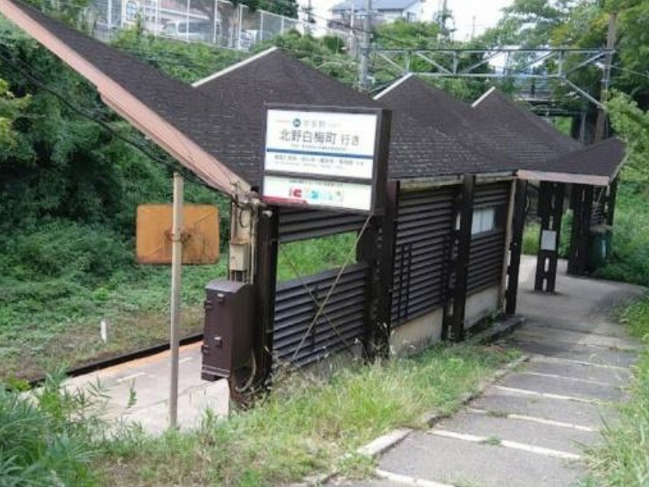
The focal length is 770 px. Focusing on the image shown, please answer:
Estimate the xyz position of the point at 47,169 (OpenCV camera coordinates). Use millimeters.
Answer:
(-5911, -1570, 16462)

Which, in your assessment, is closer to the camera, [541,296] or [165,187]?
[541,296]

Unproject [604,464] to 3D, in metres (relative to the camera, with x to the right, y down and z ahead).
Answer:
(1.72, 1.36, 4.68)

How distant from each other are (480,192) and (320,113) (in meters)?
6.08

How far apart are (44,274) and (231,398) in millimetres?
8257

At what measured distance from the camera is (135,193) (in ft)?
62.1

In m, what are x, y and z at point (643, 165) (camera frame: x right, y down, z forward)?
(4.92, -1.20, 11.74)

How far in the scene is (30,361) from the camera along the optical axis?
930 cm

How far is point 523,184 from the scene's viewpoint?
1340 centimetres

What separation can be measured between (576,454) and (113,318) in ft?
26.6

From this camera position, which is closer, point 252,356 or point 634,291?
point 252,356

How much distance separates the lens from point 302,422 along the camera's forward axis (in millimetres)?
5324

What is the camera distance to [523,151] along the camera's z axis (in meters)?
15.4

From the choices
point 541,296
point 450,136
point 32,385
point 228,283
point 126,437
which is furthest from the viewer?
point 541,296

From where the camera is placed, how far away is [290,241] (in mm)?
7061

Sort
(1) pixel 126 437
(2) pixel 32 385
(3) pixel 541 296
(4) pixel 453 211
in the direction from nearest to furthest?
(1) pixel 126 437, (2) pixel 32 385, (4) pixel 453 211, (3) pixel 541 296

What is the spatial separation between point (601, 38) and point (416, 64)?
947 centimetres

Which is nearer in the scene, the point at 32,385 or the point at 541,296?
the point at 32,385

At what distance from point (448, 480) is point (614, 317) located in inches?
434

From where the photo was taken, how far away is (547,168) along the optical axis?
13327mm

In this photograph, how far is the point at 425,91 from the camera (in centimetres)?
1434

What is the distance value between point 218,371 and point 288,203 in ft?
5.00

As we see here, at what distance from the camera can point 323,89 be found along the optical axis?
34.5 feet
